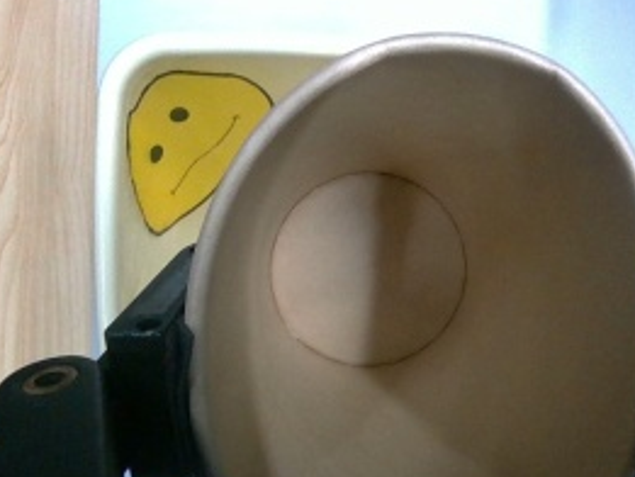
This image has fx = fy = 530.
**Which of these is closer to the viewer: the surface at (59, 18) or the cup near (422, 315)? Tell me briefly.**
The cup near (422, 315).

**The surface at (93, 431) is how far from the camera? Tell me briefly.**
Roughly 2.3 inches from the viewpoint.

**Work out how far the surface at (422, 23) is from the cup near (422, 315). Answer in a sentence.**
I get 10.6 inches.

